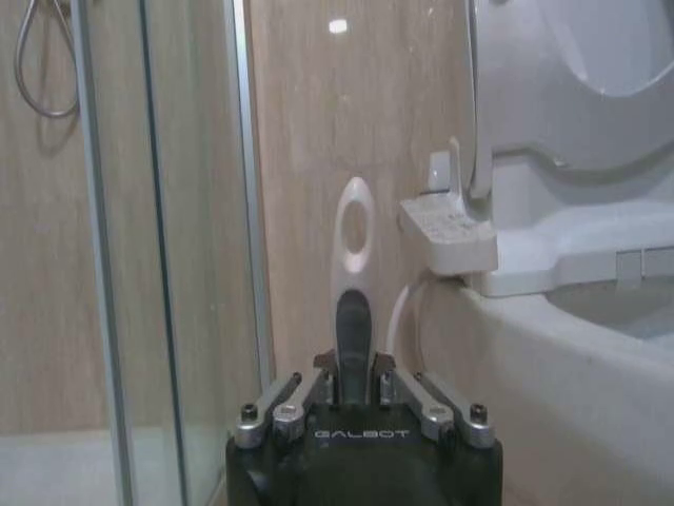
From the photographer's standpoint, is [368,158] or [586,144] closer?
[586,144]

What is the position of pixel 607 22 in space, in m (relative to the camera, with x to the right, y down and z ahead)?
(0.397, -0.258, 0.499)

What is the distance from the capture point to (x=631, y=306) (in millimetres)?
423

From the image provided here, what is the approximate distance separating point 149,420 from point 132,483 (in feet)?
0.203

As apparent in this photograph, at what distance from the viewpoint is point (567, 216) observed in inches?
18.42

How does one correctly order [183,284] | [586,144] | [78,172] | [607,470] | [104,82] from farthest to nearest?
[78,172] → [183,284] → [586,144] → [104,82] → [607,470]

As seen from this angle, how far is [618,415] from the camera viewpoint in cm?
24.4

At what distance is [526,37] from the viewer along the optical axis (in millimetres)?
430

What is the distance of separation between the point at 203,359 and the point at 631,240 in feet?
2.217

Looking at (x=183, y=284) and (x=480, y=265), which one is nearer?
(x=480, y=265)

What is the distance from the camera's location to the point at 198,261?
1.998 feet

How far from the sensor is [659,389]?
0.221 meters

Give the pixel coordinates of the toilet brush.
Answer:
[352, 276]

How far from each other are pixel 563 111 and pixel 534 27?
89 mm

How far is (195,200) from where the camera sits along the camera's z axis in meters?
0.596

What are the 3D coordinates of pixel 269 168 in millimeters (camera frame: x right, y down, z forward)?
(-163, -151, 786)

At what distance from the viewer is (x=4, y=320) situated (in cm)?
84.4

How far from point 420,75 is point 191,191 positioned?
0.536 metres
